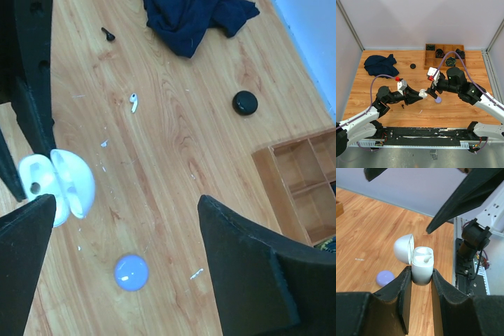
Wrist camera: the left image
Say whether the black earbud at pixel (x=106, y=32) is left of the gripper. yep
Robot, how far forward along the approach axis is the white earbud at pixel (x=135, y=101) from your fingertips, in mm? 312
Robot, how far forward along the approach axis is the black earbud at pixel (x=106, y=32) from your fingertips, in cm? 42.3
